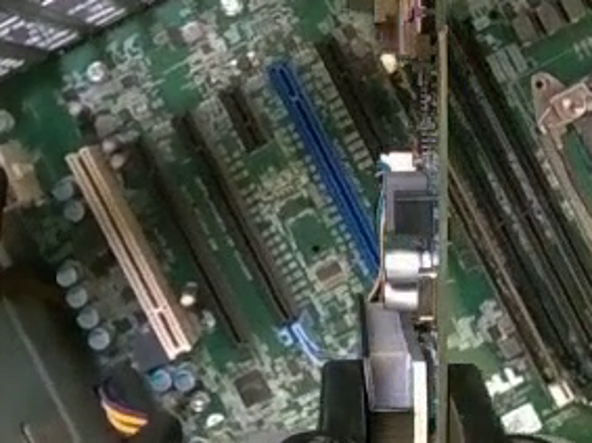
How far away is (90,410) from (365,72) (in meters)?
0.164

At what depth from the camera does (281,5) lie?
1.024ft

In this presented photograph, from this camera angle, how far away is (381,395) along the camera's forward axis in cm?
13.6

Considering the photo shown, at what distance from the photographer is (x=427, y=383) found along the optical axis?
0.458ft

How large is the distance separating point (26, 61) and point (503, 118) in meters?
0.181

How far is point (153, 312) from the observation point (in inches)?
12.38

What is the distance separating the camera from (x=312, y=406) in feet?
1.081

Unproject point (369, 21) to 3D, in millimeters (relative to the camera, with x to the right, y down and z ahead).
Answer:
(28, -77, 311)

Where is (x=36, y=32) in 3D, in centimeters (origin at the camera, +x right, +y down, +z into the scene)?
(-8.8, -6.4, 27.8)

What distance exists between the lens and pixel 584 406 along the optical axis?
0.323 m

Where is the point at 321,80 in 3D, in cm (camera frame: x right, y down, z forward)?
(1.0, -5.4, 31.4)

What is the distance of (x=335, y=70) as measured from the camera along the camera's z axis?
0.305 m

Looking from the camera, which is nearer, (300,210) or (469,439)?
(469,439)

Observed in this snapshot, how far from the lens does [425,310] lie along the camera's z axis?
0.147 meters

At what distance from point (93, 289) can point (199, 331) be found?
44 mm

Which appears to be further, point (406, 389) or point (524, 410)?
point (524, 410)

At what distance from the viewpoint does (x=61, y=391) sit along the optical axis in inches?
12.19

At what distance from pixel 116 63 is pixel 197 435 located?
14.8 cm

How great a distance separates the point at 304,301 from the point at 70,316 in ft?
0.300

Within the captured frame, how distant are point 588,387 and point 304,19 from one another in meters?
0.176
